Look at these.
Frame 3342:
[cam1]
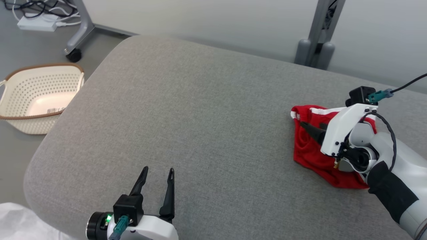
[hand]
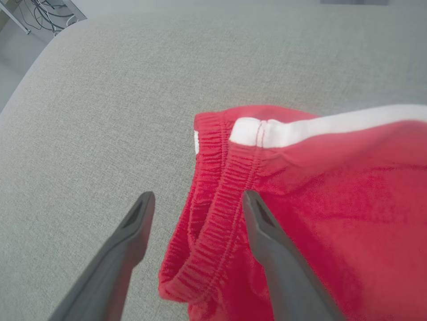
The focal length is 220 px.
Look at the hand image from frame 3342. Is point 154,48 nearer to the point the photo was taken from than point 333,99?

No.

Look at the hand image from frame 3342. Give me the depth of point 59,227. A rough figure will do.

214 mm.

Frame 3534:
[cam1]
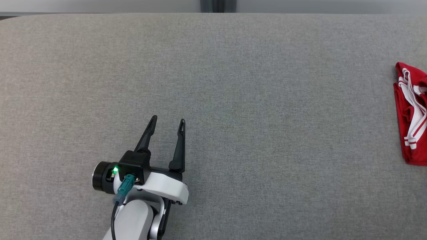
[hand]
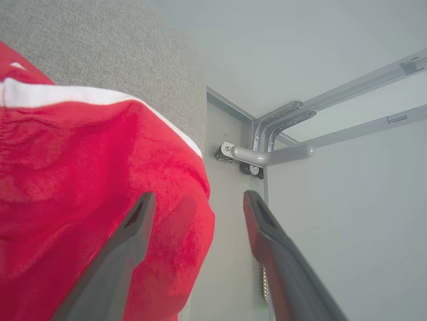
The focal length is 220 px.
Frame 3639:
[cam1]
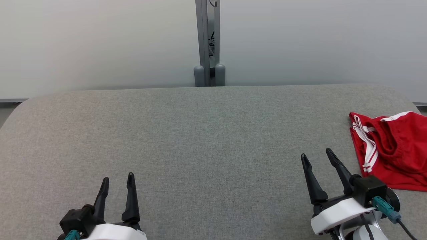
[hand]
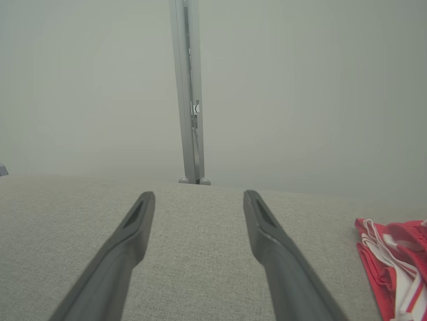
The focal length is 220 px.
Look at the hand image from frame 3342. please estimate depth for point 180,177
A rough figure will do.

176 mm.

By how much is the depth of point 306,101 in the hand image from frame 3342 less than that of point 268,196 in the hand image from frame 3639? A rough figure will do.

251 mm.

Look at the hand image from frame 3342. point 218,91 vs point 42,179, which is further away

Point 42,179.

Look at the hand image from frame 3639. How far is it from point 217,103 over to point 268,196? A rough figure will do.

356 mm.

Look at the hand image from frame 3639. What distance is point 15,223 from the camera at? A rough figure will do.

322 mm.

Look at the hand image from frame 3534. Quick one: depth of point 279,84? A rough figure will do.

597 mm.

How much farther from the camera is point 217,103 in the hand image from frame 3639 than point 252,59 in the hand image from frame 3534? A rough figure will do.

120 mm.

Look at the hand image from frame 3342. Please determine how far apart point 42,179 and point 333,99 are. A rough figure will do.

317 mm.

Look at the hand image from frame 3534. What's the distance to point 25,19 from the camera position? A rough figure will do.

157 mm.

